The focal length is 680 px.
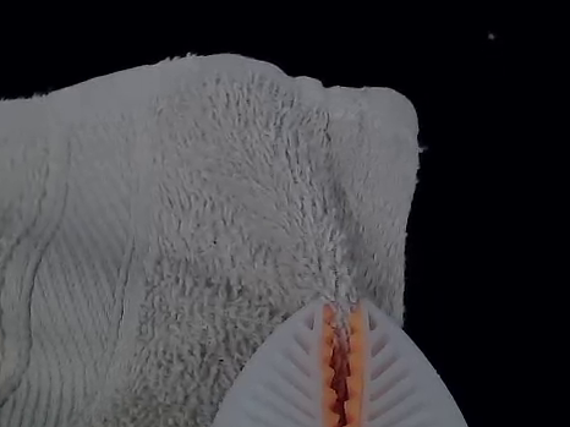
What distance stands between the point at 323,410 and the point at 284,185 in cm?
6.4

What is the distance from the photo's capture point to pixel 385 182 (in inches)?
6.40

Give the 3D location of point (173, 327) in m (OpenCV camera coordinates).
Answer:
(-0.025, 0.025, 0.148)

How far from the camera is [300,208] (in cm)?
15.5

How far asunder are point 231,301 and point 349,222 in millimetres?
32

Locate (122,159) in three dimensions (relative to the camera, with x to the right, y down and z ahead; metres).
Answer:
(-0.042, -0.014, 0.168)

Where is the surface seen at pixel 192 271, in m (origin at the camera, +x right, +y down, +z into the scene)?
(-0.021, 0.013, 0.154)

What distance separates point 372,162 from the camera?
6.45 inches

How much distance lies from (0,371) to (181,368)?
4.6 centimetres

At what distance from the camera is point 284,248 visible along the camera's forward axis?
0.497 ft

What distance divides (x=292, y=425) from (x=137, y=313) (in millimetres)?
59

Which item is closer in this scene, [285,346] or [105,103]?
[285,346]

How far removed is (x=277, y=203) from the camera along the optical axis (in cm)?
15.6

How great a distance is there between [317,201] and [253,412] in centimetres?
6.1

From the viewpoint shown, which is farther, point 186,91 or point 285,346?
point 186,91

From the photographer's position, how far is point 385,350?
4.57 inches

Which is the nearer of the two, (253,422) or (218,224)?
(253,422)

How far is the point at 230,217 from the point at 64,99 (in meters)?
0.062

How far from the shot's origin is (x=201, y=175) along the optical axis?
6.43 inches

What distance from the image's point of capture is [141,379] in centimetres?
14.3

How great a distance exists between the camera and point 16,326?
0.483 feet
